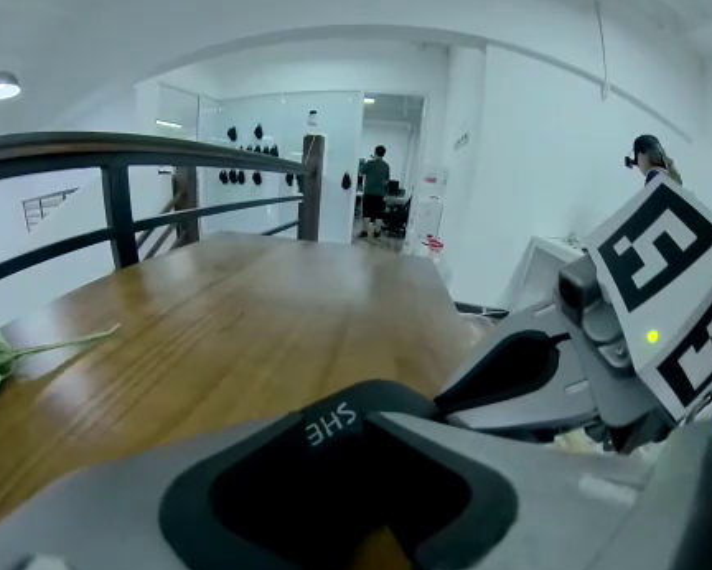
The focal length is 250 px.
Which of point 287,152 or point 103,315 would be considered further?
point 287,152

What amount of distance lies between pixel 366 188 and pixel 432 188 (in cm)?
149.0

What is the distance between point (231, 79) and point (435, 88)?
3047 millimetres

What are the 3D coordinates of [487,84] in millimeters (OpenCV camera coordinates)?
(981, -1456, 1452)

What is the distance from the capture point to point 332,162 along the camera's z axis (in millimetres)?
3574

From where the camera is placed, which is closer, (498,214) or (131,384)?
(131,384)

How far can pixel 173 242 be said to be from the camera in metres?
2.150

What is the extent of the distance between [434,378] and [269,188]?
13.632ft

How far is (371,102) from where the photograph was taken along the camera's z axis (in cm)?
346.8

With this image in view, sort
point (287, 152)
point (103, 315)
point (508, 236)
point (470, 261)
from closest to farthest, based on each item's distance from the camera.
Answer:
point (103, 315) → point (508, 236) → point (470, 261) → point (287, 152)

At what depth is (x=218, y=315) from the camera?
27.5 cm

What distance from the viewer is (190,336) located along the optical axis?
0.228m

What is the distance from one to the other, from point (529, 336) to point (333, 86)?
409.7 cm

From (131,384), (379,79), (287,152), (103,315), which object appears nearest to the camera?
(131,384)

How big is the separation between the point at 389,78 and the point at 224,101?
2600mm

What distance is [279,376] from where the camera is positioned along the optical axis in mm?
202

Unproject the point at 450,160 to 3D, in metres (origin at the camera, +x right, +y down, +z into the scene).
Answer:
(1.051, -1.361, 2.526)

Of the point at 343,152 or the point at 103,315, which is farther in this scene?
the point at 343,152

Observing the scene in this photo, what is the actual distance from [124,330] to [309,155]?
1.927 meters

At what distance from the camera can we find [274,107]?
10.657 ft

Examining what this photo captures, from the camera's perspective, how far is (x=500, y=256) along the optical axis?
1757 millimetres

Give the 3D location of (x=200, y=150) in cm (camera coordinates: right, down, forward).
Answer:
(-49.4, -44.3, 66.3)

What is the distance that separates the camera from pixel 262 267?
443 millimetres
